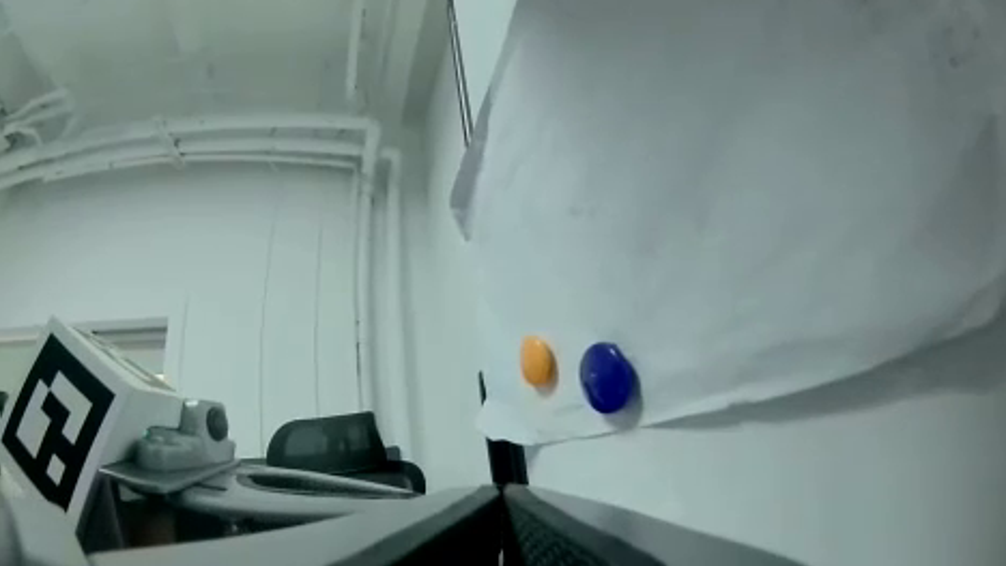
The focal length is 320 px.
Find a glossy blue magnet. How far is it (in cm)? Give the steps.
Location: (607, 375)
Edge pixels: (591, 346), (622, 408)
Size in pixels = sqrt((622 - 591)^2 + (408 - 346)^2) = 69 px
Real size ≈ 2.7 cm
Depth = focal length * real size / size in pixels = 320 * 2.7 / 69 = 12.5 cm
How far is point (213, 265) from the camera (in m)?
1.531
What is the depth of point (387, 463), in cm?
82.6
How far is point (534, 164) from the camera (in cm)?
15.8
